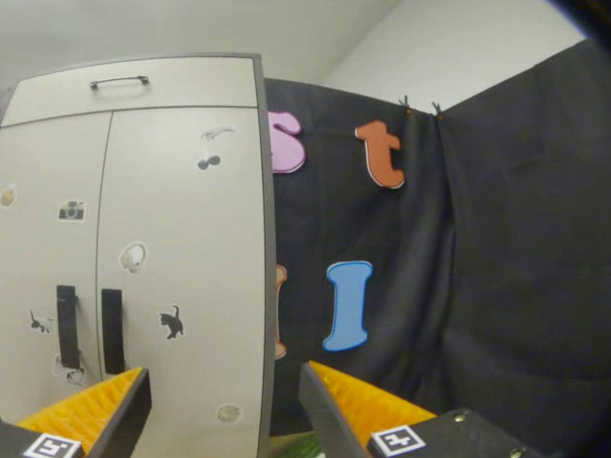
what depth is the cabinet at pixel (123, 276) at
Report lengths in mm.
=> Maybe 375 mm.
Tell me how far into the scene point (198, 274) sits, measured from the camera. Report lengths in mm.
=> The depth is 414 mm.
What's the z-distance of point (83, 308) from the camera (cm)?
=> Approximately 34.2 cm.
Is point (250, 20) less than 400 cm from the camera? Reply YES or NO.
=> YES
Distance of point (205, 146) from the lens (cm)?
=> Estimated at 45.6 cm.
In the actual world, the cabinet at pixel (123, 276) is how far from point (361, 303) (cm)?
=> The distance is about 74.0 cm.
